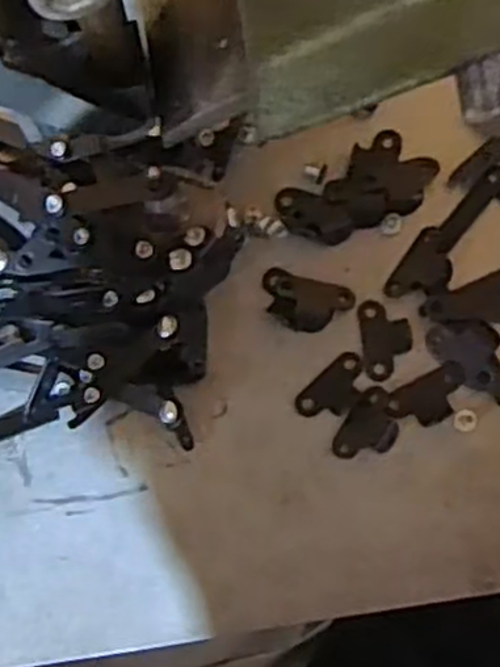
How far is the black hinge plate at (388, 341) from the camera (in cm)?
31.2
